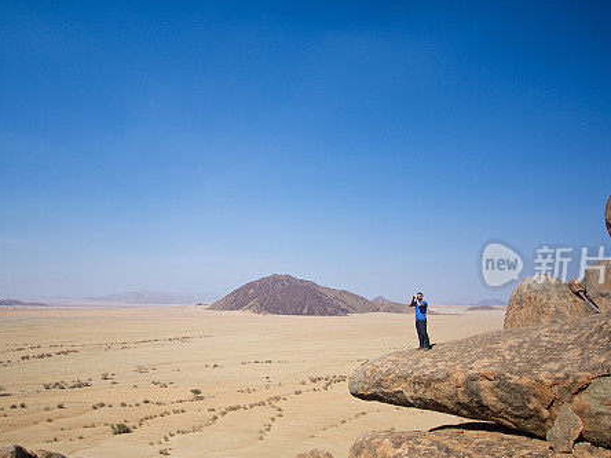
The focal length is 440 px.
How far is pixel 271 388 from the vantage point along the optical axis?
2583cm

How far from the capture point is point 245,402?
21.8 metres

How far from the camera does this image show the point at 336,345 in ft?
166

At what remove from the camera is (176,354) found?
4091 cm

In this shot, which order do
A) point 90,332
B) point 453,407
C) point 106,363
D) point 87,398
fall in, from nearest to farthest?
1. point 453,407
2. point 87,398
3. point 106,363
4. point 90,332

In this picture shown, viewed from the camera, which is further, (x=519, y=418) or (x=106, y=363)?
(x=106, y=363)

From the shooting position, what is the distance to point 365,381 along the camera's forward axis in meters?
8.09

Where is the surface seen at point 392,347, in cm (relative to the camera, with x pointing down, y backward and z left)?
(1297, -4826, -878)

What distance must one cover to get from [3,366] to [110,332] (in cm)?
3255

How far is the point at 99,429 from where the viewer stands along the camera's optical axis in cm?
1541

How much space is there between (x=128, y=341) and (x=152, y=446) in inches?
1547

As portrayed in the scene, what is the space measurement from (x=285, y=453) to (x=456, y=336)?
42.2 m

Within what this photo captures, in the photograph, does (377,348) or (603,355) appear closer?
(603,355)

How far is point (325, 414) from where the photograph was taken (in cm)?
1939

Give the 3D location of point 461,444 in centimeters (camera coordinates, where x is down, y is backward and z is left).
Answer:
(303, -629, -208)

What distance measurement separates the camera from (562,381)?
619 centimetres

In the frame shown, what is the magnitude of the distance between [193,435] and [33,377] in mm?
17224

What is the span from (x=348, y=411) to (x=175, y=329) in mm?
56240

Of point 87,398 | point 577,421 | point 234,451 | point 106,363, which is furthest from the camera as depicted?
point 106,363

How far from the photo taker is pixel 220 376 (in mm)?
30152

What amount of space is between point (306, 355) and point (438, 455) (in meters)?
37.9

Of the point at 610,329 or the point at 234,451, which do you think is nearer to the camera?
the point at 610,329

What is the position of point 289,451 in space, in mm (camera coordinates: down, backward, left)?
(7363, -13958, 614)
